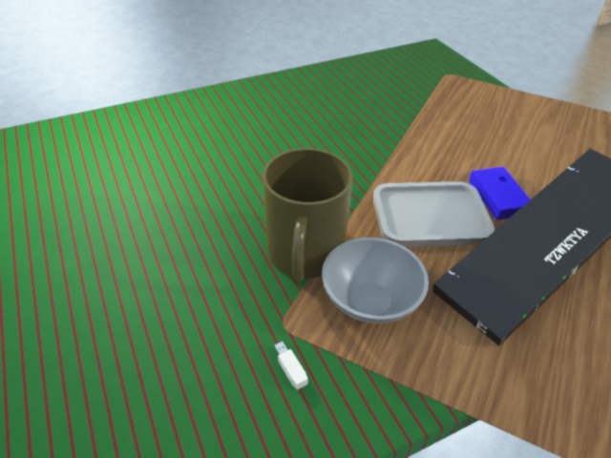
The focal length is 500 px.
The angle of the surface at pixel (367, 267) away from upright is 46°.
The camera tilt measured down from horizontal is 45°.
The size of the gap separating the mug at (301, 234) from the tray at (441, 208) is 0.045 m.
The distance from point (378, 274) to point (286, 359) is 0.136 m.
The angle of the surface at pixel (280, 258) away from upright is 0°.
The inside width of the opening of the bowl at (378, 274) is 0.093 m.
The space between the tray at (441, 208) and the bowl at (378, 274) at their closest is 0.038 m.
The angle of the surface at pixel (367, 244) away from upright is 19°.
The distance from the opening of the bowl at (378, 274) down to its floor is 0.035 m.
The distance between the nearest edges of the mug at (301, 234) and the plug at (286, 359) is 0.058 m.
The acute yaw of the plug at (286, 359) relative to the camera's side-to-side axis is 60°.
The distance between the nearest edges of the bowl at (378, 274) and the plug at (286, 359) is 0.057 m.
